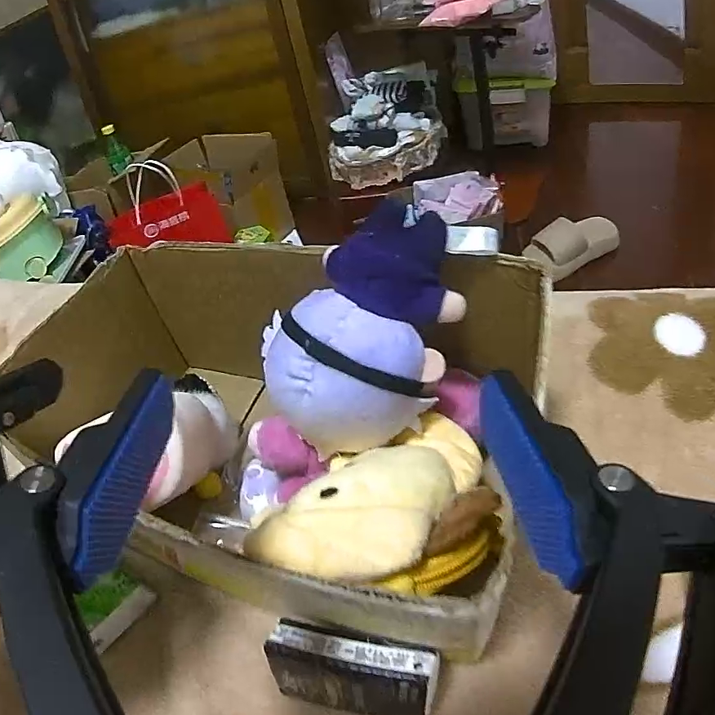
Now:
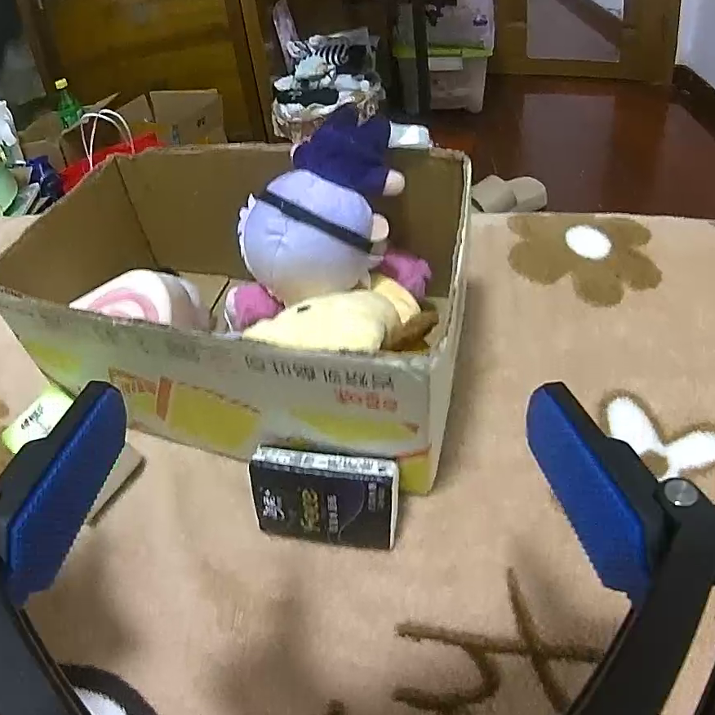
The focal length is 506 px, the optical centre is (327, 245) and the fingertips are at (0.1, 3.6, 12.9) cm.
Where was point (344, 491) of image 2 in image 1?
[371, 684]
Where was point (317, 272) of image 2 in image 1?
[351, 423]
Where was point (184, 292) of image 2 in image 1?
[206, 415]
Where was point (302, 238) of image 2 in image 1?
[332, 386]
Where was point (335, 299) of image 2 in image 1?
[371, 474]
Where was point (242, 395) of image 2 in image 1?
[257, 582]
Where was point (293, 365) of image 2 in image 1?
[311, 590]
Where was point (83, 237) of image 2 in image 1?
[98, 337]
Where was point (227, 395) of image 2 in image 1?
[237, 579]
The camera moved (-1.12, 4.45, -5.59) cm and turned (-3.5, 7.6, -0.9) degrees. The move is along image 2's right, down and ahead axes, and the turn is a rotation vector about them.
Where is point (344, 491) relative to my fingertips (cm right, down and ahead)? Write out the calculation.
Match in image 1: (371, 684)
Lens distortion: too large to triangulate
Depth by eye: about 19.3 cm
Right of the camera: about 0.7 cm
Down from the camera: about 10.3 cm
From the fingertips = (right, down, depth) - fingertips = (0.7, 10.3, 19.3) - (0.1, 3.6, 12.9) = (0.6, 6.7, 6.4) cm
Between the fingers? no
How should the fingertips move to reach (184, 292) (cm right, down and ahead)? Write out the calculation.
Match in image 1: (206, 415)
Lens distortion: too large to triangulate
Depth by eye: about 29.5 cm
Right of the camera: about -8.6 cm
Down from the camera: about 2.9 cm
From the fingertips = (right, down, depth) - fingertips = (-8.6, 2.9, 29.5) - (0.1, 3.6, 12.9) = (-8.7, -0.7, 16.6) cm
Between the fingers? no
